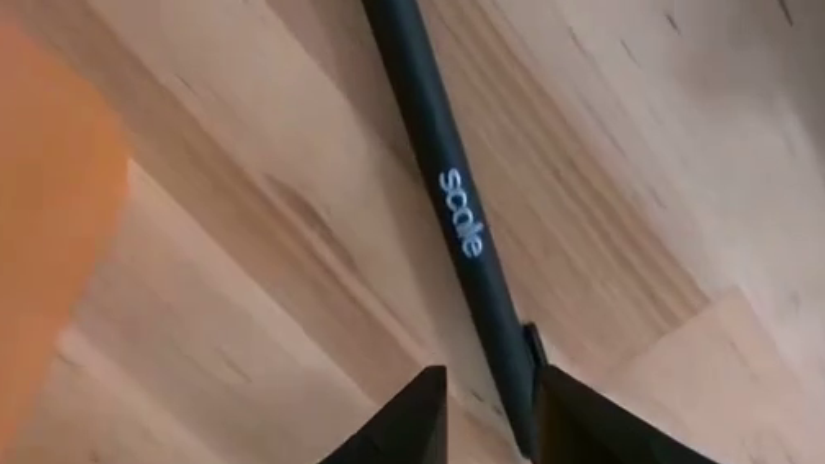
> What distance is the black pen from the camera at, in inches? No need to be exact.
5 inches
> Tell me if the tool tip is pointed at the black pen with no more than 0.6 inches of miss. Answer yes or no.
no
